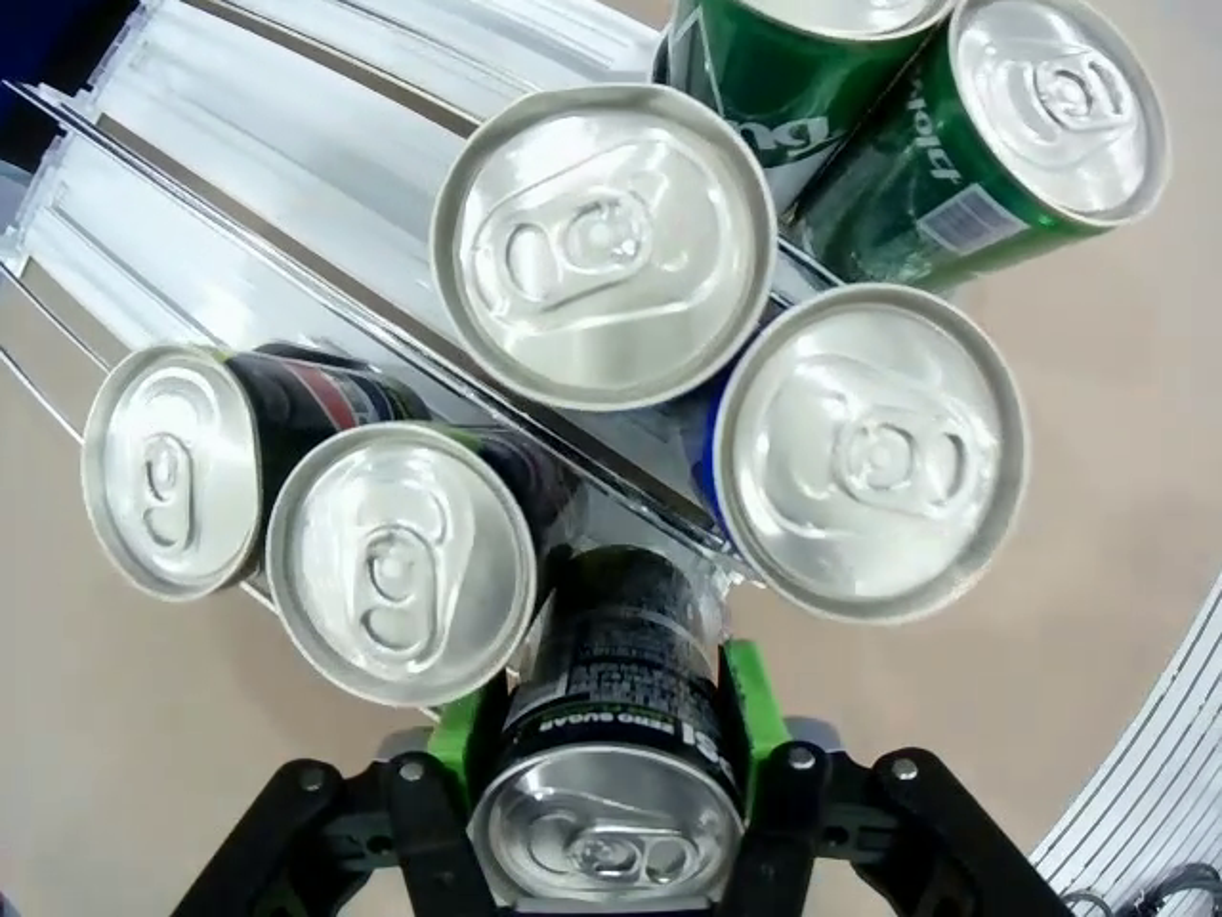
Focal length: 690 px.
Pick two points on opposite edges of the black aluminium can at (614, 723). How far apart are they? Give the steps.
Actual size ~ 3.9 cm
Edges: (506, 723), (720, 723)
Size in the image = 720 - 506 = 214 px
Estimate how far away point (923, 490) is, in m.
0.100
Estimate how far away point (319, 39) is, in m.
0.228
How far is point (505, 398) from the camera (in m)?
0.238
